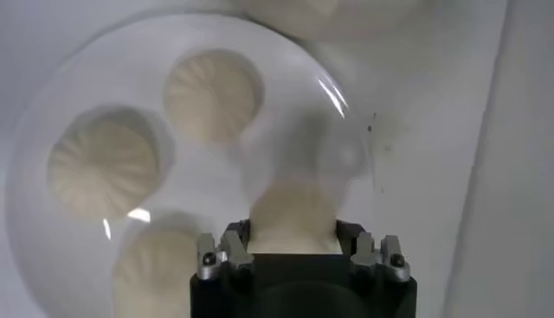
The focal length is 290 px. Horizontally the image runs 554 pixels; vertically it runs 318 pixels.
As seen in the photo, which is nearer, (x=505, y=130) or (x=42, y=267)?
(x=42, y=267)

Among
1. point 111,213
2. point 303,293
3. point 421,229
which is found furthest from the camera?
point 421,229

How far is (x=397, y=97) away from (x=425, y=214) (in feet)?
0.46

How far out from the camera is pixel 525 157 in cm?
31.5

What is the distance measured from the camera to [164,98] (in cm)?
26.2

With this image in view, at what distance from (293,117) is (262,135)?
1.40 inches

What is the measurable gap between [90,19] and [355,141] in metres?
0.27

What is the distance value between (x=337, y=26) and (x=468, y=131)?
0.20 metres

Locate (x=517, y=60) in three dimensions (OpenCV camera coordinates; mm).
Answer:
(288, -125, 346)

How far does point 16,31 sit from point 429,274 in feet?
1.55

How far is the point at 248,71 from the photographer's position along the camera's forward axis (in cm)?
27.7

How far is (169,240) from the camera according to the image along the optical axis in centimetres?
25.2

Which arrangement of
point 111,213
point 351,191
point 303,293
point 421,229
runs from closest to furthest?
point 303,293 < point 111,213 < point 351,191 < point 421,229

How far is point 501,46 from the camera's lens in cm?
35.5

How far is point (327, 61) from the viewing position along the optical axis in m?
0.30

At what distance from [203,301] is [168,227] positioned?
6.21 inches

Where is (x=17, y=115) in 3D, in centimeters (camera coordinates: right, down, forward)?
(-22.3, -4.0, 24.2)

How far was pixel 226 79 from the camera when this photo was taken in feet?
0.89

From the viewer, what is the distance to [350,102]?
30.9 centimetres

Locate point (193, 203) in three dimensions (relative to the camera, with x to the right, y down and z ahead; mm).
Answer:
(-82, 39, 273)

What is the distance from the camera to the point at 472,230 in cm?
34.2

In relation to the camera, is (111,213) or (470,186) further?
(470,186)

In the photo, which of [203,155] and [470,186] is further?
[470,186]
